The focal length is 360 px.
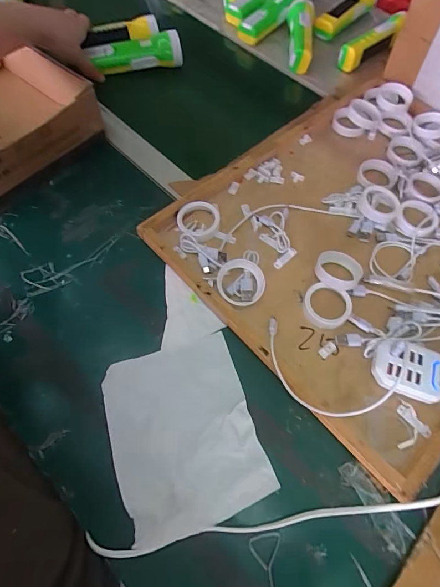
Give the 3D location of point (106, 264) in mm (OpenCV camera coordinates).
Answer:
(-137, -36, 442)

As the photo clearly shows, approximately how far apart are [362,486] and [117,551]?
223mm

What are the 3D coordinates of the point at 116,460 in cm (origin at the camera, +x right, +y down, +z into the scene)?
(-9.4, 15.3, 34.2)

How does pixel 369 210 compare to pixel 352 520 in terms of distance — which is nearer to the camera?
pixel 352 520

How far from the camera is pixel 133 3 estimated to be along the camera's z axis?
2.865 ft

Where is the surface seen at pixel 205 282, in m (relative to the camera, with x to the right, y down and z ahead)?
(-0.016, -0.013, 0.404)

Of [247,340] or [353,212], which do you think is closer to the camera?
[247,340]

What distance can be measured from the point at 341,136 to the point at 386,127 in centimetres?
7.1

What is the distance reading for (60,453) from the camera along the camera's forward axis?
1.161 feet

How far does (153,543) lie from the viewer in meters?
0.313

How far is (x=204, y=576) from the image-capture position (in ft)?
1.015

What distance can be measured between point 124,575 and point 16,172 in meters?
0.440

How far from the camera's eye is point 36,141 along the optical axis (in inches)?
17.37

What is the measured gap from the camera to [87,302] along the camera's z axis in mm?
423

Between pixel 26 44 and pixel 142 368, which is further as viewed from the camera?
pixel 26 44

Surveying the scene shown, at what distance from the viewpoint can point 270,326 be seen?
38.2 cm

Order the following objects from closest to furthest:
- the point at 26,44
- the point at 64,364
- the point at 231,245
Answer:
the point at 64,364 < the point at 231,245 < the point at 26,44

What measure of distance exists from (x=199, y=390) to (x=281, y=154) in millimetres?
352

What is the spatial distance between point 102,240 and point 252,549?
365 millimetres

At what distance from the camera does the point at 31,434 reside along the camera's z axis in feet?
1.182

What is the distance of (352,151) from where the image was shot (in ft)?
1.743

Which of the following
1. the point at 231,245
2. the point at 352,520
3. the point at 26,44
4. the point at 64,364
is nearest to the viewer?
the point at 352,520

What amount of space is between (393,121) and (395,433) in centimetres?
47.6
